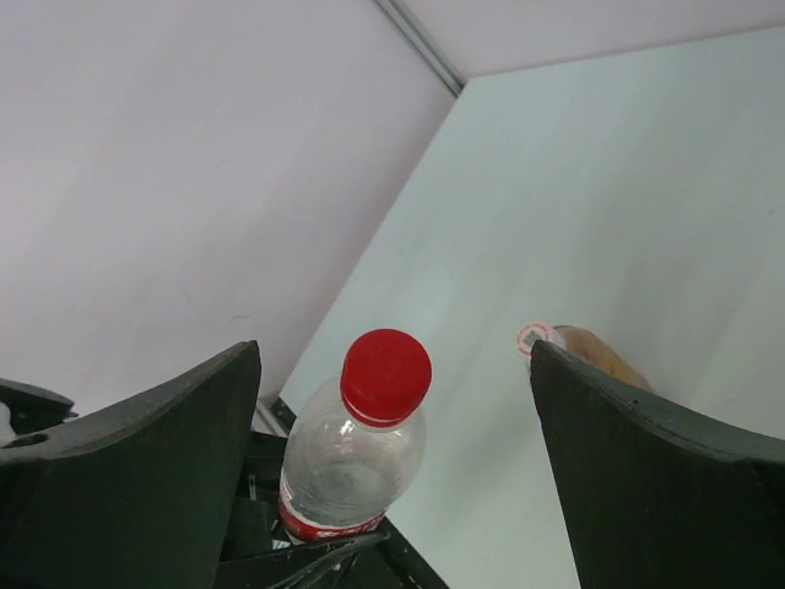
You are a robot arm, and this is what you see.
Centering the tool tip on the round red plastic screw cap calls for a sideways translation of 0.2 cm left.
